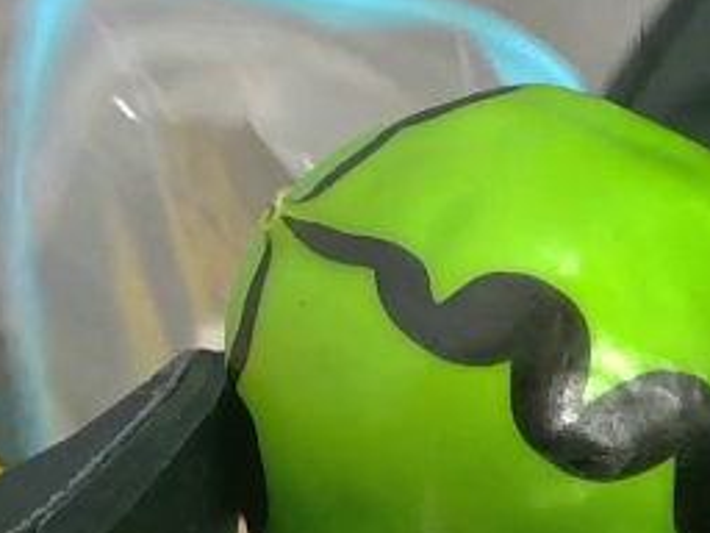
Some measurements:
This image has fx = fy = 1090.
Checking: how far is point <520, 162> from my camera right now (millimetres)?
124 millimetres from the camera.
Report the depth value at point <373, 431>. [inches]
Estimated at 4.7 inches.
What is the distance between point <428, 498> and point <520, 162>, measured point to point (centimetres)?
Somewhere around 3.9 centimetres.
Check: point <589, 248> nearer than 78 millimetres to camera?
No
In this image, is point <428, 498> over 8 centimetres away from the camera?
Yes
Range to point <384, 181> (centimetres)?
About 13.0 centimetres.
